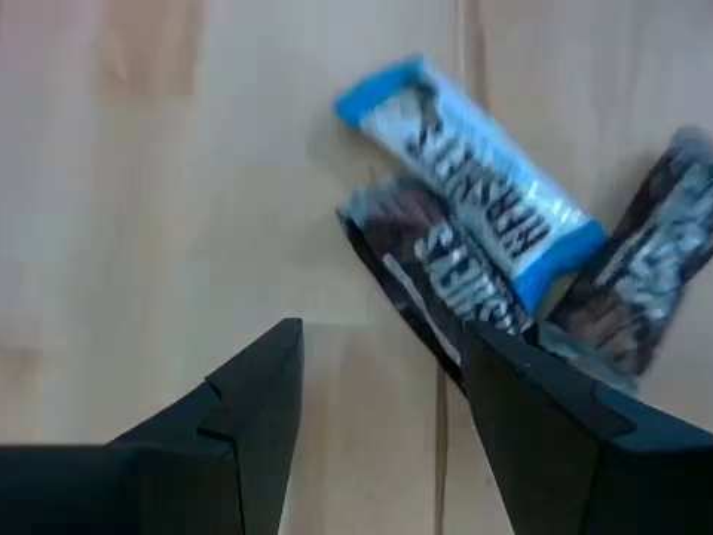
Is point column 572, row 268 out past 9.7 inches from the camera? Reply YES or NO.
NO
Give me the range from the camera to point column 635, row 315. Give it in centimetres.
Maybe 13.2 centimetres.
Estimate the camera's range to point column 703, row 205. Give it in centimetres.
Roughly 13.7 centimetres from the viewpoint.
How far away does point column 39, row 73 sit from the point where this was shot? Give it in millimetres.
About 180 millimetres.
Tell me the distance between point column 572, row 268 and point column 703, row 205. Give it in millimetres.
It's about 40 millimetres.
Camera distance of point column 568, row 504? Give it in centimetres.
About 6.7 centimetres from the camera.
